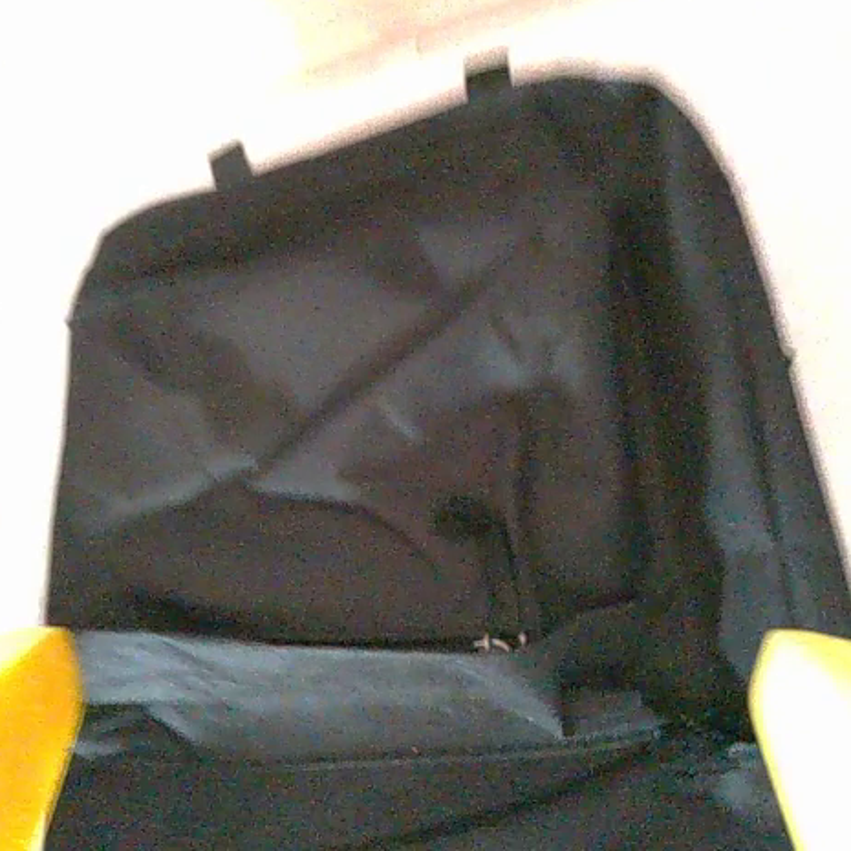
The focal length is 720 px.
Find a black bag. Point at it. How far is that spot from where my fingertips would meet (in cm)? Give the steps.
Where the fingertips would meet: at (418, 669), depth ≈ 9.4 cm
Black bag: at (441, 520), depth ≈ 23.3 cm
Ahead = object depth − fingertip depth = 23.3 − 9.4 = 13.9 cm
Right of the fingertips ≈ 1.0 cm
Down from the fingertips ≈ 0.2 cm
Total distance = √(ahead² + right² + down²) = √(13.9² + 1.0² + 0.2²) = 13.9 cm
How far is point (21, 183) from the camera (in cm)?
52.3
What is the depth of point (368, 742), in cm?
25.5
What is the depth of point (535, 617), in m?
0.225
